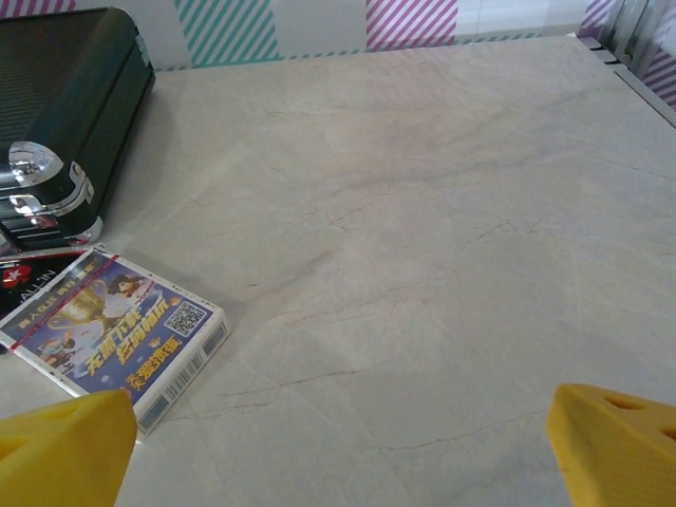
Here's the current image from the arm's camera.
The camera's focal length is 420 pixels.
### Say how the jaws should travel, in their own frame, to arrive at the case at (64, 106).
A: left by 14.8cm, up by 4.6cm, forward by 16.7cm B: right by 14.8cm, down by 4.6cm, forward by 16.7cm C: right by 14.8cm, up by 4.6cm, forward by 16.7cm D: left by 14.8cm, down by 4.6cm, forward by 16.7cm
A

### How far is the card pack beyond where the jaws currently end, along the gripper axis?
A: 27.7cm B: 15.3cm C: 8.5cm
C

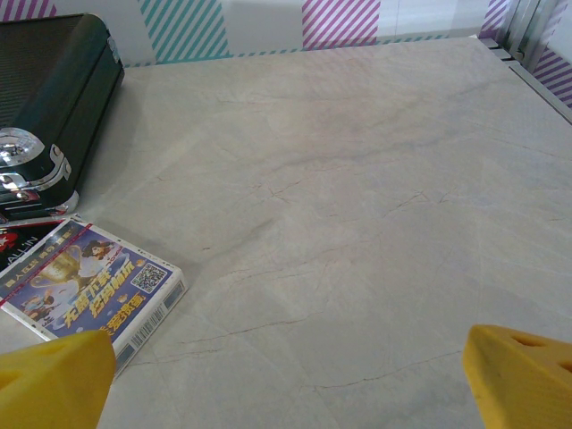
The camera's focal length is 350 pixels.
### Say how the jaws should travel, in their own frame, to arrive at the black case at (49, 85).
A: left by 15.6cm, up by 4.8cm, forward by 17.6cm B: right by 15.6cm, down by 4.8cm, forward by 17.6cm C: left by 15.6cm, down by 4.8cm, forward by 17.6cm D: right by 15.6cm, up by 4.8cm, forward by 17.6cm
A

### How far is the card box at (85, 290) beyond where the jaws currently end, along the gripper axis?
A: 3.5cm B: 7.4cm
B

